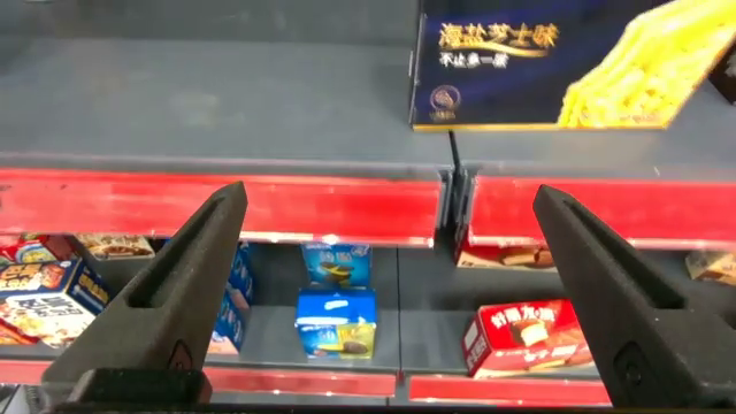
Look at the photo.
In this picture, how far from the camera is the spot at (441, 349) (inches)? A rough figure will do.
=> approximately 22 inches
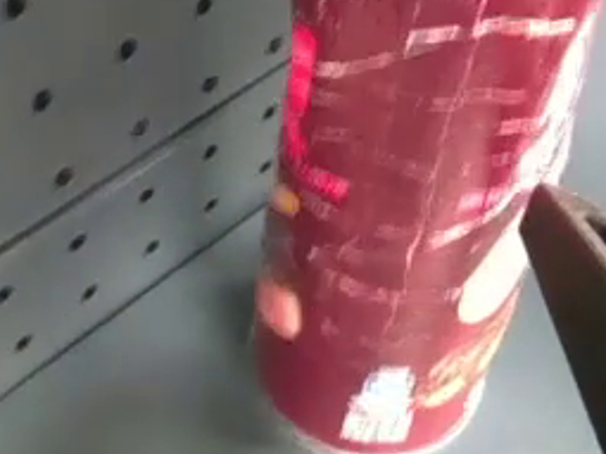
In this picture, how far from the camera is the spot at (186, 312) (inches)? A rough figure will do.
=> approximately 9 inches
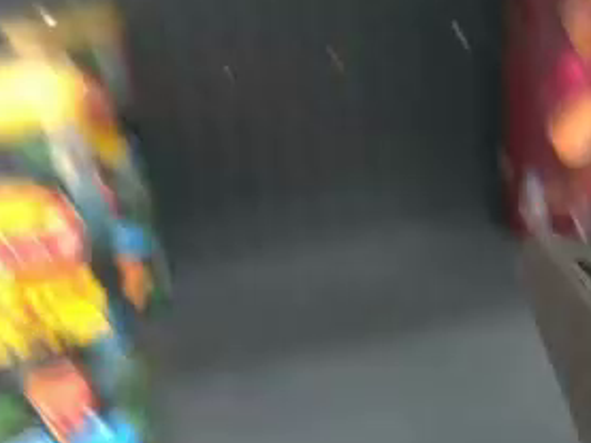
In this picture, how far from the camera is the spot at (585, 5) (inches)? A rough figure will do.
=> approximately 19 inches
